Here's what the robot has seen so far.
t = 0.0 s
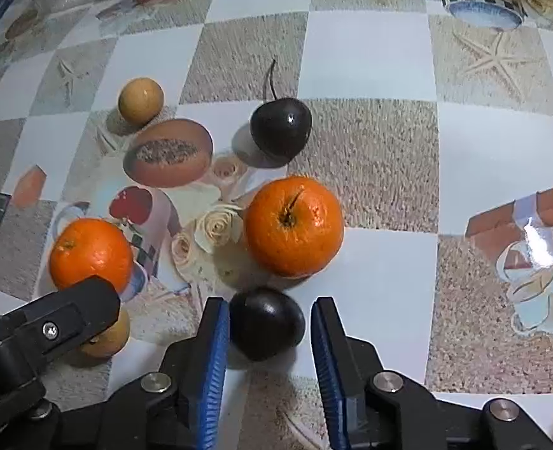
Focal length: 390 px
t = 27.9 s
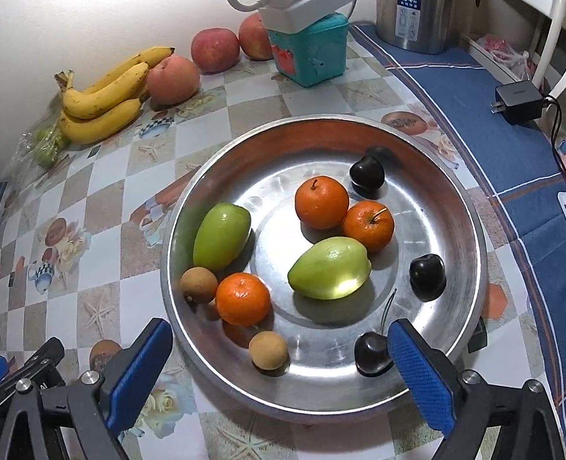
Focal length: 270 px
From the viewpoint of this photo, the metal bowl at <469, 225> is 0.161 m away.
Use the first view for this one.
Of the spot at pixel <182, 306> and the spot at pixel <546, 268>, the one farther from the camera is the spot at pixel <182, 306>.
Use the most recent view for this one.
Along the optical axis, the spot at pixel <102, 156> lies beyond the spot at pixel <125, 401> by 0.242 m.
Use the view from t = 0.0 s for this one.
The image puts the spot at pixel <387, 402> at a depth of 0.075 m.
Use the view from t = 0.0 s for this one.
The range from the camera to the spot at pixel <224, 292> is 0.162 m.
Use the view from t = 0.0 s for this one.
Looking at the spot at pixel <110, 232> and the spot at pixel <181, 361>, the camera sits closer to the spot at pixel <181, 361>.
